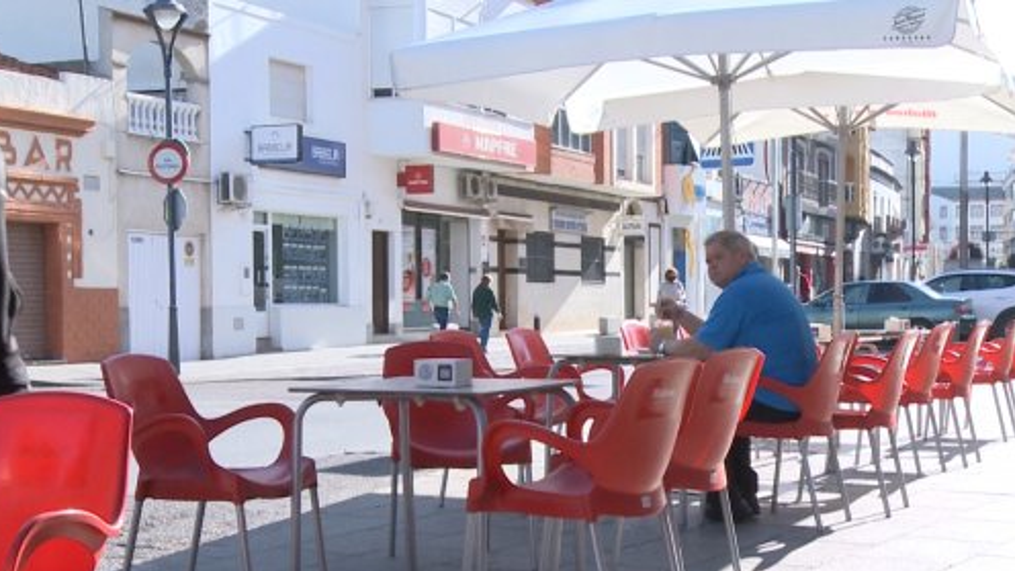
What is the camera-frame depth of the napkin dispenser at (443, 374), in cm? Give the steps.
Opposite edges: (413, 373), (473, 373)
Physical span across the view ≈ 23.3 cm
Span in pixels = 473 − 413 = 60 px
Focal length ≈ 1460 px
Distance from the camera = focal length × physical span / span in pixels = 1460 × 23.3 / 60 = 567.0 cm
